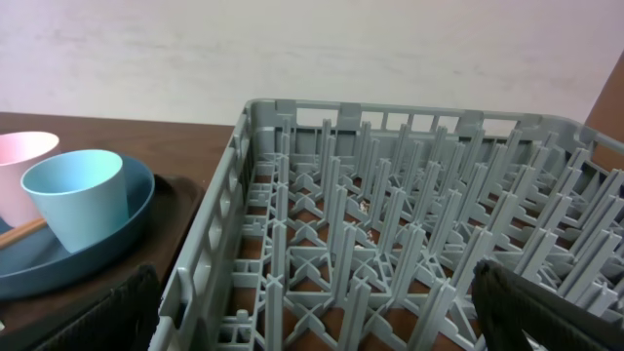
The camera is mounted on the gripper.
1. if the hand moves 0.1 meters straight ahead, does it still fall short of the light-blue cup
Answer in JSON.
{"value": true}
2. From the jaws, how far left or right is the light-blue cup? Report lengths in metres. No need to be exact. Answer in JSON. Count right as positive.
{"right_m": -0.23}
